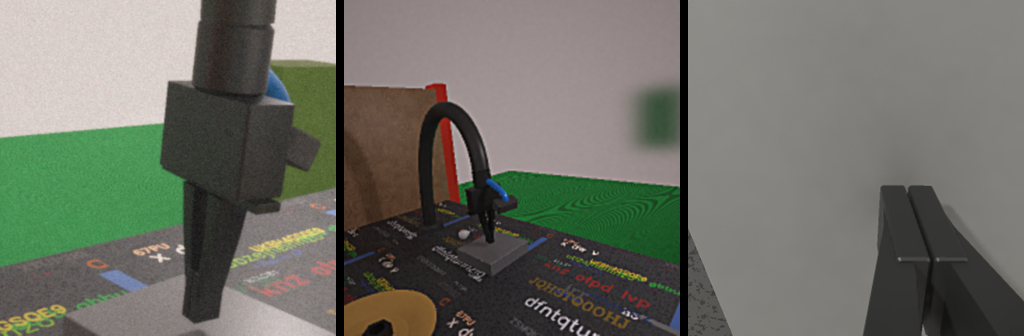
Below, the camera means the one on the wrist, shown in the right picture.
- shallower of the spot at pixel [811, 314] and the spot at pixel [824, 167]: spot at pixel [824, 167]
- camera range to the spot at pixel [985, 191] (centimetres): 12.2
- Euclidean distance the spot at pixel [829, 186] to the box near [868, 113] (centimetres): 2.6
- camera range to the spot at pixel [906, 117] (centimetres): 11.2
- point-to-point distance the spot at pixel [992, 200]–the spot at pixel [811, 314] (centimetres): 7.5
- depth of the spot at pixel [829, 186] (centimetres): 12.0
